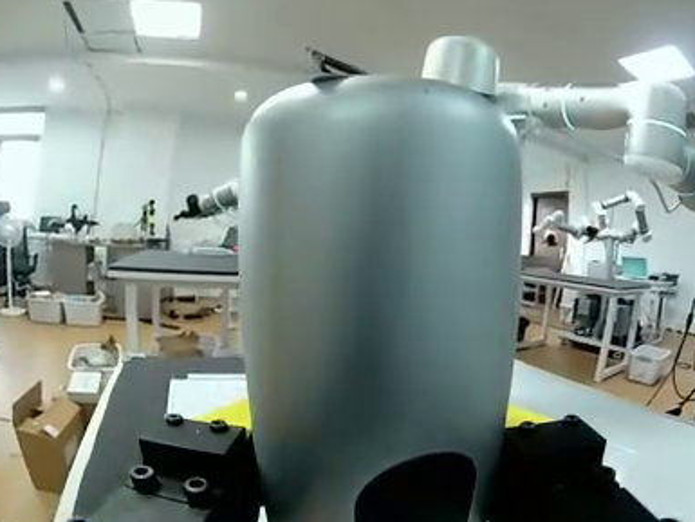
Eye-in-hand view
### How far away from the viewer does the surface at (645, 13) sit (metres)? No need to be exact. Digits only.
1.53

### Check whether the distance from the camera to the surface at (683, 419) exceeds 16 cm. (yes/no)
yes

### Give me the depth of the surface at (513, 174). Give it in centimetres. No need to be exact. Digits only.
7

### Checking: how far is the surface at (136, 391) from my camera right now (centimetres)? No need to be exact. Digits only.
41

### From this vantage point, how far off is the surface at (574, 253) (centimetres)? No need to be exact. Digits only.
544

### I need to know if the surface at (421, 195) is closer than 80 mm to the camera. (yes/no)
yes

